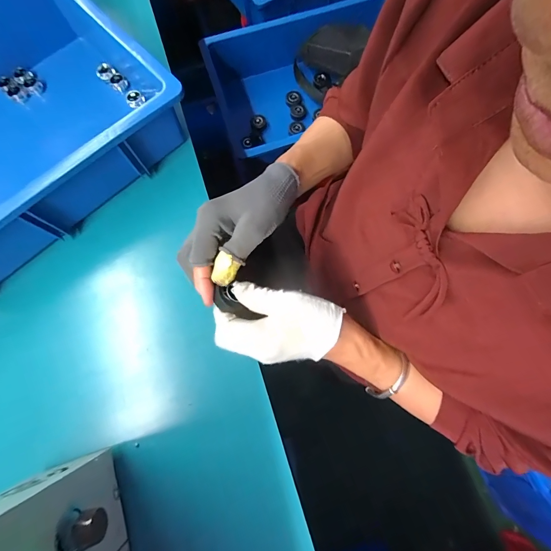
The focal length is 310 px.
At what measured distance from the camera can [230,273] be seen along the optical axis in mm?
304

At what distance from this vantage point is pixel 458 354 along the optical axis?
25.0cm

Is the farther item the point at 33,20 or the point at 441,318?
the point at 33,20

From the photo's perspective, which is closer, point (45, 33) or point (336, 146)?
point (336, 146)

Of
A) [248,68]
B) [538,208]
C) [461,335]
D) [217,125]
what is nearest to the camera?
[538,208]

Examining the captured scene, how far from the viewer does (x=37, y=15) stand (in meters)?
0.423

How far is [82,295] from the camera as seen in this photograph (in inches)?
17.25

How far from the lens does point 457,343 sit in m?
0.246

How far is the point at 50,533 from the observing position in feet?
0.771

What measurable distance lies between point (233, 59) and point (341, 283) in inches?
23.94

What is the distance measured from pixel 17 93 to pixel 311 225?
1.550ft

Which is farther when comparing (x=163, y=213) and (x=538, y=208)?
(x=163, y=213)

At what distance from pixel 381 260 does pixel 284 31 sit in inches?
25.16

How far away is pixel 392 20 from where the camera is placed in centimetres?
26.3

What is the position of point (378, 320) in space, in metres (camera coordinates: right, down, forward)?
(0.113, 0.049, 0.336)

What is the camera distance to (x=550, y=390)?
194mm

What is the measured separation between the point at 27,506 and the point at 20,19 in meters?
0.576

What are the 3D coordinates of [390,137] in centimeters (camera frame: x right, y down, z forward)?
(9.9, -12.0, 26.1)

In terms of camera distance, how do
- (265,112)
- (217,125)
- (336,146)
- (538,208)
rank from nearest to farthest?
(538,208)
(336,146)
(265,112)
(217,125)

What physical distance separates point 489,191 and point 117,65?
1.691 feet

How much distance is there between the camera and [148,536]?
354 mm

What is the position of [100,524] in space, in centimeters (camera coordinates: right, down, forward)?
(-14.2, 20.2, 25.7)

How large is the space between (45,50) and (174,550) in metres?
0.699
